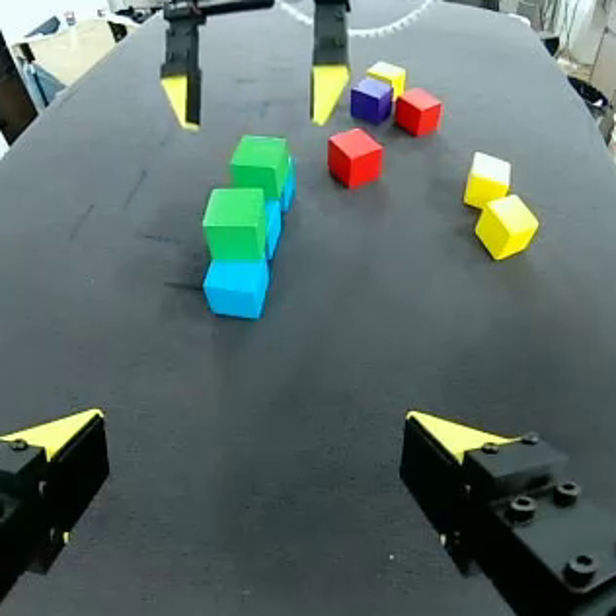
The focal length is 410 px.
- Does moving the blue cube at (236, 287) to where the purple cube at (371, 94) is mean moving it farther from the camera or closer to the camera?
- Farther
- Which direction must the yellow cube at (509, 225) be moved, horizontally, to be centred in the photograph?
- Left
- Relative to the yellow cube at (509, 225), how far left/right, up/down and forward/back is the purple cube at (371, 94), using the camera's directions?
- Left 62 millimetres, up 127 millimetres, forward 104 millimetres
